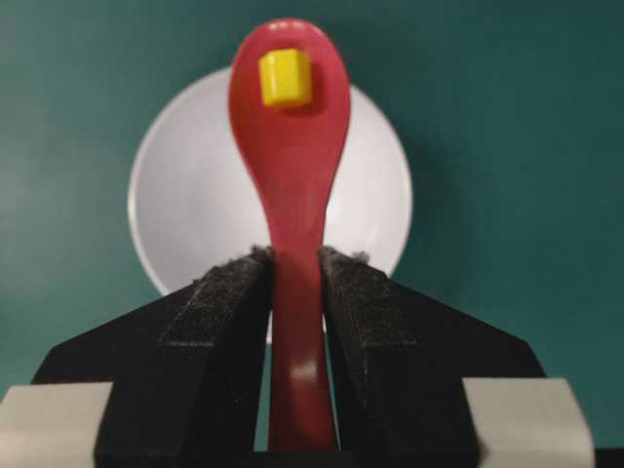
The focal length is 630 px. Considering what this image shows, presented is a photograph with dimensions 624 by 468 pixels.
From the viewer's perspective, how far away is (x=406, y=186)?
0.35 metres

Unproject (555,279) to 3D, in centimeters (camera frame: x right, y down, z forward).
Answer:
(15.9, 2.3, 40.7)

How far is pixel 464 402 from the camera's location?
0.08 metres

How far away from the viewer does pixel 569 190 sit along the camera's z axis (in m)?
0.41

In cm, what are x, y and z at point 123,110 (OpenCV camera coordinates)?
(-12.8, -9.2, 44.0)

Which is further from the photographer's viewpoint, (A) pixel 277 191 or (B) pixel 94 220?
(B) pixel 94 220

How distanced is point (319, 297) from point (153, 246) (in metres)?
0.22

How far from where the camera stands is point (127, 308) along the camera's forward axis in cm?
42.2

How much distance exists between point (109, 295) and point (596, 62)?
0.36 meters

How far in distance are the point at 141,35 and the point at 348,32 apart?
145 millimetres

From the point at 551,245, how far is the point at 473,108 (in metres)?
0.10

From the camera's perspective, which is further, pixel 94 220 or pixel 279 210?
pixel 94 220

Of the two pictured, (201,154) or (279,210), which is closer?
(279,210)

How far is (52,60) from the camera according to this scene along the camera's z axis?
44.8cm

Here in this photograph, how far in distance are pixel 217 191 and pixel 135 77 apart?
109 mm

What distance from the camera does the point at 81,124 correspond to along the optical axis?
441 millimetres

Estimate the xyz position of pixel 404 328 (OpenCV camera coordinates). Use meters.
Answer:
(0.014, 0.013, 0.094)

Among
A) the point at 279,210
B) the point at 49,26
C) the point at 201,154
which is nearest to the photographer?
the point at 279,210

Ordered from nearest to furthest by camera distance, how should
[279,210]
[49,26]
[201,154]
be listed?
[279,210] → [201,154] → [49,26]

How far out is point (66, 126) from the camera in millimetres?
441

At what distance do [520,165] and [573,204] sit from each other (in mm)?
43

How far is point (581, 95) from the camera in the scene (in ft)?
1.38

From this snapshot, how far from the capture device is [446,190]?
0.42 meters
